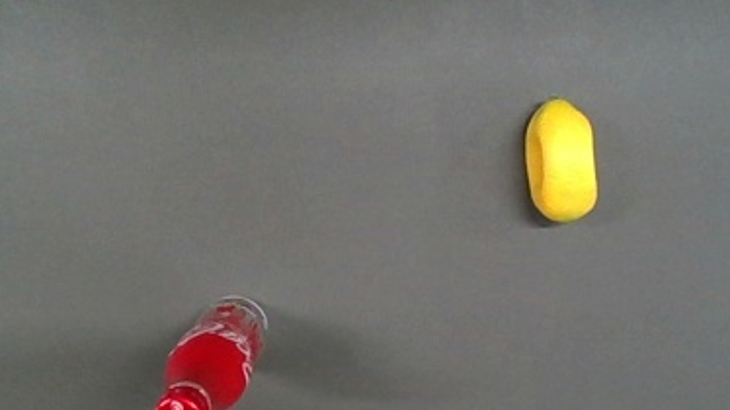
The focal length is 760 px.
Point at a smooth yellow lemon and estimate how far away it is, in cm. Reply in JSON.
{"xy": [561, 161], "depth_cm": 51.1}
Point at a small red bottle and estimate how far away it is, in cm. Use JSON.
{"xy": [209, 369], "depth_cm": 44.0}
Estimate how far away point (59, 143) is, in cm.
56.0
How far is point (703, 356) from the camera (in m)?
0.59
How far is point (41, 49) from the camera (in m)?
0.55
